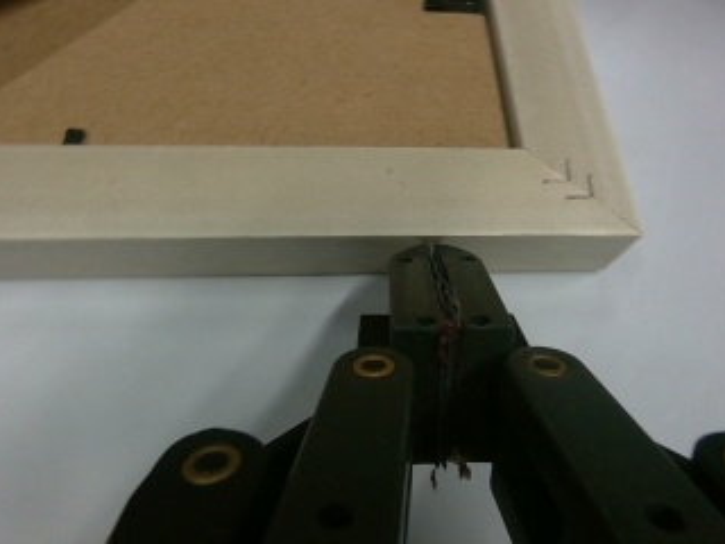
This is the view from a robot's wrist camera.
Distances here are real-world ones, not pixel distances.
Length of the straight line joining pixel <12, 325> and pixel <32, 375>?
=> Roughly 1.6 cm in a straight line.
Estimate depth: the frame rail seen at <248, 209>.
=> It's about 13.4 cm away.
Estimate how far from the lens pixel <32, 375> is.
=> About 13.1 cm from the camera.
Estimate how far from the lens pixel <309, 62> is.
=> It's roughly 17.9 cm from the lens.
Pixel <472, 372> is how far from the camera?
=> I'd say 7.9 cm.
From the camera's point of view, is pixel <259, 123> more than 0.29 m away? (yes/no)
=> No.
